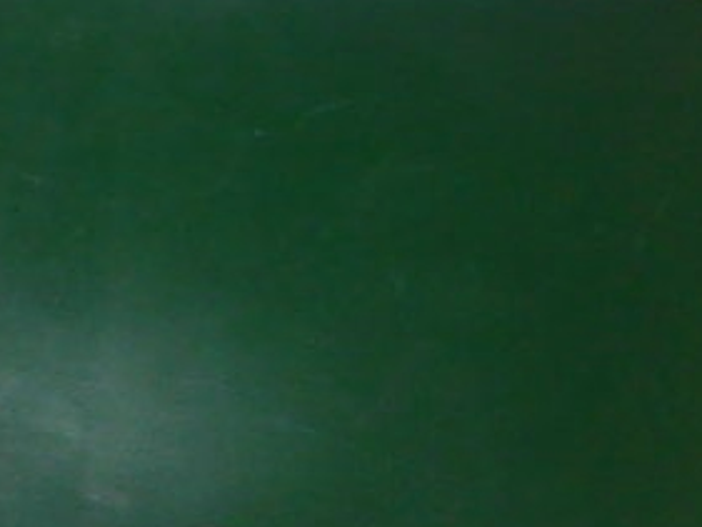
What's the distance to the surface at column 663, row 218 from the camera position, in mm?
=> Around 294 mm.
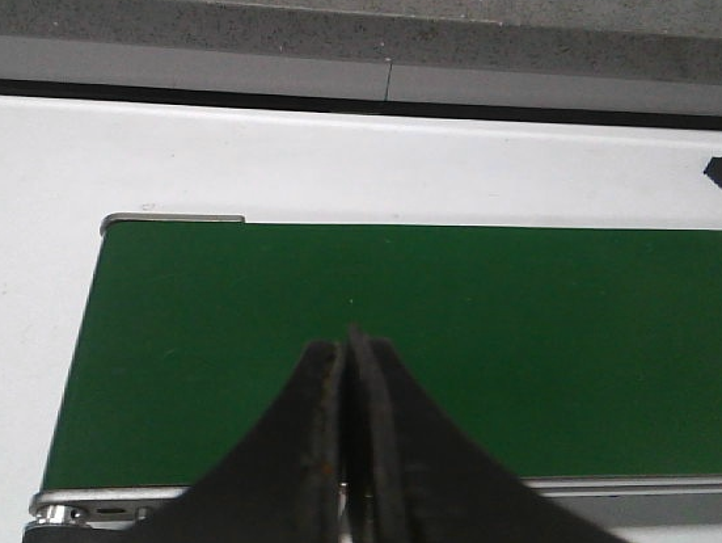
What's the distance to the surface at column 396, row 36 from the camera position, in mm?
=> Around 483 mm.
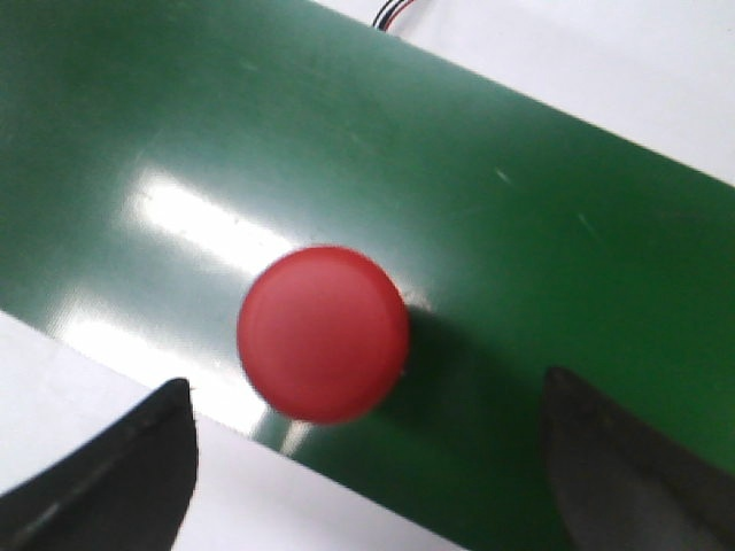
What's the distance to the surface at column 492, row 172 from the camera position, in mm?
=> Around 202 mm.
